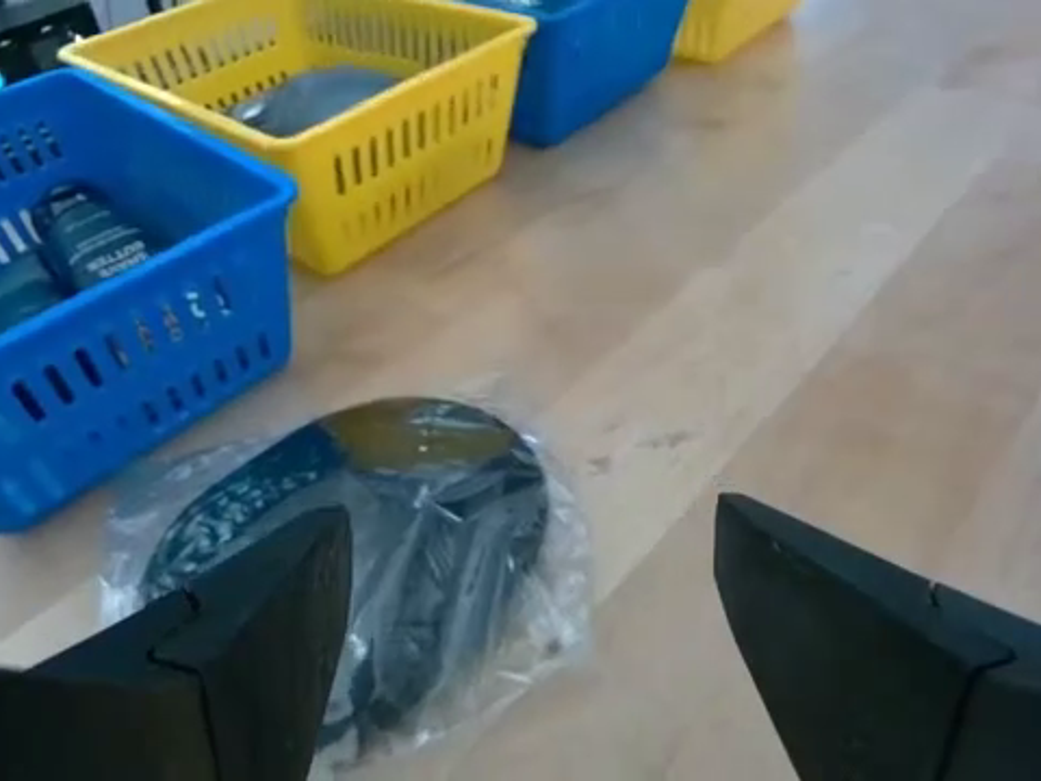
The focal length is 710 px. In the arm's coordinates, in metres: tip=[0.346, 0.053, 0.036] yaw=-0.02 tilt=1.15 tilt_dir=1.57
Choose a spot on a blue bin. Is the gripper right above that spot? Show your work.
Blue bin: at (3, 424)
Going straight down, the gripper lands at: (521, 651)
Offset right in the image ≈ -0.113 m
Offset up in the image ≈ 0.042 m
Image right, in the arm's axes = (cos(yaw), sin(yaw)) = (cos(-0.02), sin(-0.02)) = (1.000, -0.020)
Image up, in the arm's axes = (-sin(yaw), cos(yaw)) = (0.020, 1.000)
Move = offset right × image right + offset up × image up = -0.113 × (1.000, -0.020) + 0.042 × (0.020, 1.000) = (-0.112, 0.044) m
Goal = tip + move = (0.346, 0.053) + (-0.112, 0.044) = (0.234, 0.097) m
Length of the move = √((-0.112)² + 0.044²) = 0.120 m
Lined up (within 0.02 m)? 0.120 ≥ 0.02, so no
